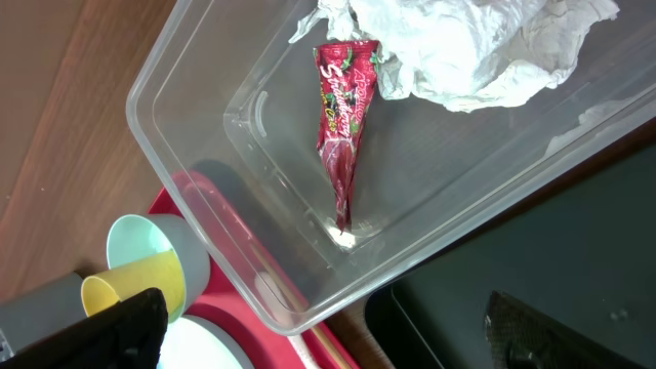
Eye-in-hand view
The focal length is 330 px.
With the red wrapper and the yellow cup compared, the object at the smaller distance from the fingertips is the red wrapper.
The tissue is, relative to the gripper in this image, on the right.
the on-screen vertical direction for getting the yellow cup to the tissue is up
the tissue is the destination; in depth from the camera, the yellow cup goes closer
